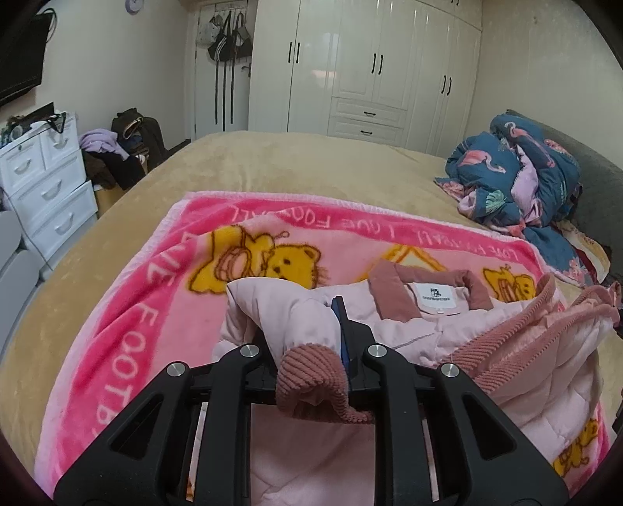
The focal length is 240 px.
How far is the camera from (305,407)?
73 millimetres

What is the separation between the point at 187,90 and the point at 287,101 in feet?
4.920

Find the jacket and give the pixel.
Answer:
(435, 331)

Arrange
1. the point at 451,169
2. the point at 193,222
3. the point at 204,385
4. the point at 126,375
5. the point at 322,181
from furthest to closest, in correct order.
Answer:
the point at 451,169 → the point at 322,181 → the point at 193,222 → the point at 126,375 → the point at 204,385

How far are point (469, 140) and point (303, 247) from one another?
119.4cm

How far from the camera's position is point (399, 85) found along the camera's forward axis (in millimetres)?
1909

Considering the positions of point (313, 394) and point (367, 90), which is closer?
point (313, 394)

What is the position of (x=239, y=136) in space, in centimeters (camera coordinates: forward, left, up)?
(120.6, 40.6, 62.3)

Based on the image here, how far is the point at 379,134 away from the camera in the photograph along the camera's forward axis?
2270 mm

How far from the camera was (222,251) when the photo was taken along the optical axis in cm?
40.8

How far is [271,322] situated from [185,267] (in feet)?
1.099

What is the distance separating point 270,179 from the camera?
74.2 cm

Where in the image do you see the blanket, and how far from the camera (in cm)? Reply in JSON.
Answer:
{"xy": [129, 311], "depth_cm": 27.0}

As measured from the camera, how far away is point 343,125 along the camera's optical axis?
2212mm

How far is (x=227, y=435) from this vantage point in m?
0.042

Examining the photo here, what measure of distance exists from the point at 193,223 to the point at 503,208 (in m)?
0.943

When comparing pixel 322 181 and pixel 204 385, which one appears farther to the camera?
pixel 322 181

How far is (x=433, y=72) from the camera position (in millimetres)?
1775

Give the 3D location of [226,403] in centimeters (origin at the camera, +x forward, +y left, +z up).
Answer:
(5.3, 2.3, -4.3)
